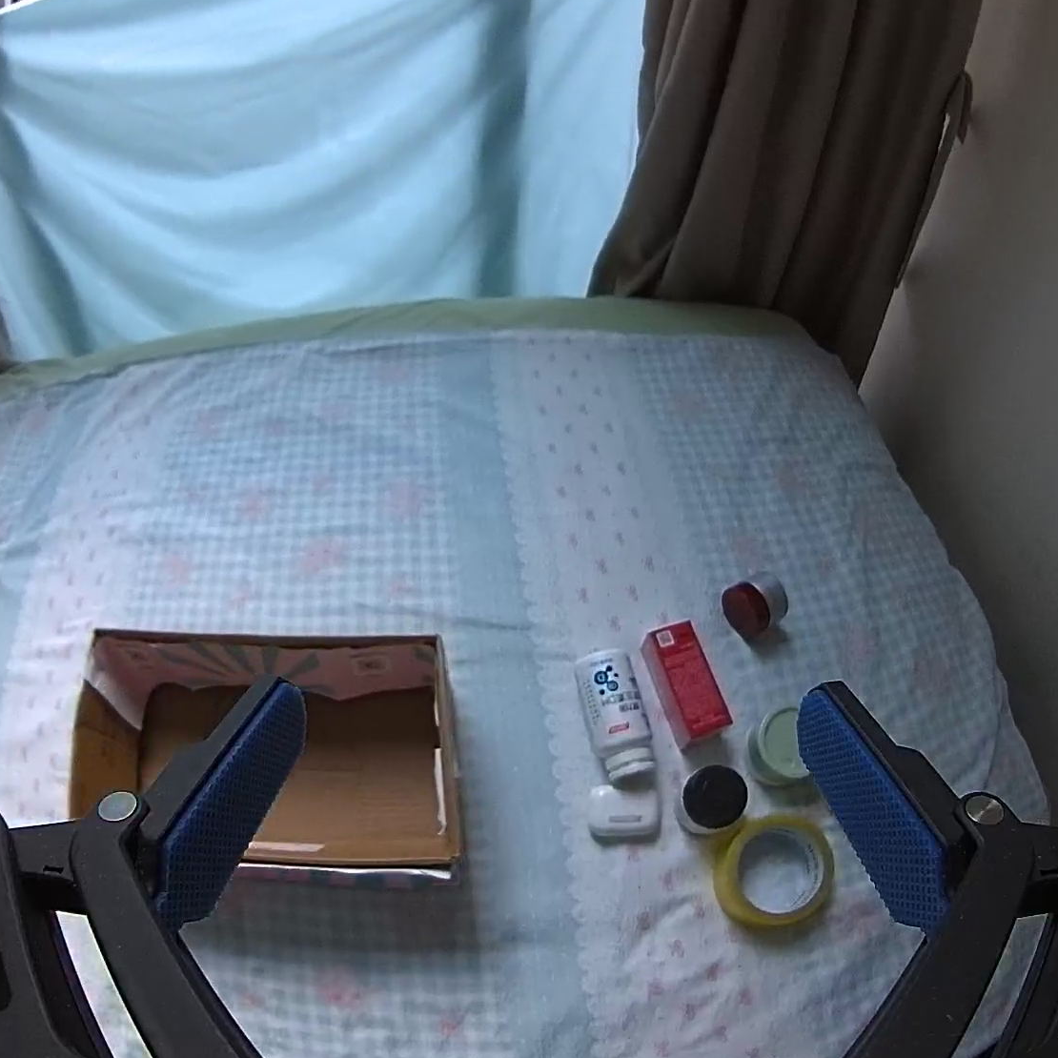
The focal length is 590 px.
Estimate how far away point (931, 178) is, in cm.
62.9
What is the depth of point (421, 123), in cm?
75.2
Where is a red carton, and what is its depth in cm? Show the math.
Pixel: (685, 687)
Endpoints: (656, 694), (712, 672)
Apparent span = sqrt((712 - 656)^2 + (694 - 672)^2) = 60 px
Actual span ≈ 5.1 cm
Distance = focal length * actual span / apparent span = 590 * 5.1 / 60 = 50.1 cm
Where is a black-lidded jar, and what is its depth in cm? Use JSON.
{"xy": [712, 797], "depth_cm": 41.3}
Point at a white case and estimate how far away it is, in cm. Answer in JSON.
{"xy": [623, 813], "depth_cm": 42.9}
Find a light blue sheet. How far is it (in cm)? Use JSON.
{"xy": [288, 144], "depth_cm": 72.5}
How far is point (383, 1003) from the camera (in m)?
0.325
